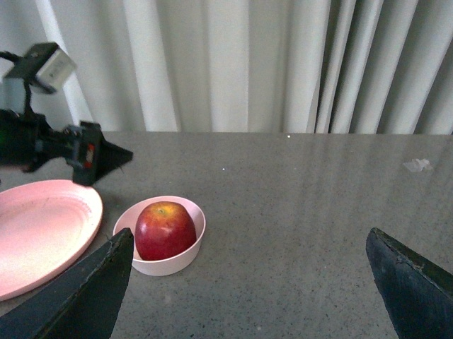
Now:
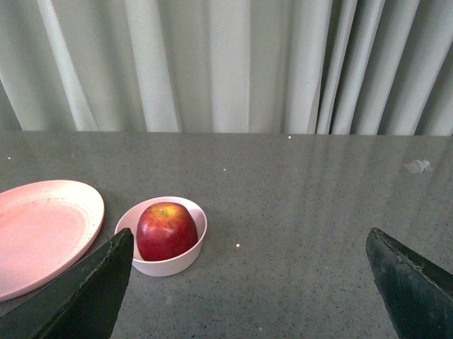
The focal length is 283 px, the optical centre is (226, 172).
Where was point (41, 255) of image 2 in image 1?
[40, 255]
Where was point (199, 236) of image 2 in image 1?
[197, 236]
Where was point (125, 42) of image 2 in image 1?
[124, 42]
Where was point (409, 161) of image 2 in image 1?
[408, 160]
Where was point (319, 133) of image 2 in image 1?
[318, 132]
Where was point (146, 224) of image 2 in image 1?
[145, 224]
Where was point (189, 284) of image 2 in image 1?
[187, 283]
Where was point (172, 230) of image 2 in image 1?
[170, 229]
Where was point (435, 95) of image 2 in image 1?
[435, 94]
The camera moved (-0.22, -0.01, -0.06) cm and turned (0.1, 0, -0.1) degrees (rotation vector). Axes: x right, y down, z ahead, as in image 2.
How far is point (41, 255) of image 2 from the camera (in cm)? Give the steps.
Match in image 1: (40, 255)
Lens distortion: small
Corrected for the turn = (40, 255) rotated by (-0.1, 0, 0.1) degrees = (40, 255)
Disparity in x = 40 − 41 = -1 px, too small to triangulate
Depth by eye ≈ 39.1 cm
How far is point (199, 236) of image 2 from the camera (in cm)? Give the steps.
Match in image 1: (197, 236)
Lens distortion: small
Corrected for the turn = (197, 236) rotated by (-0.1, 0, 0.1) degrees = (197, 236)
Disparity in x = 197 − 199 = -2 px, too small to triangulate
Depth by eye ≈ 39.7 cm
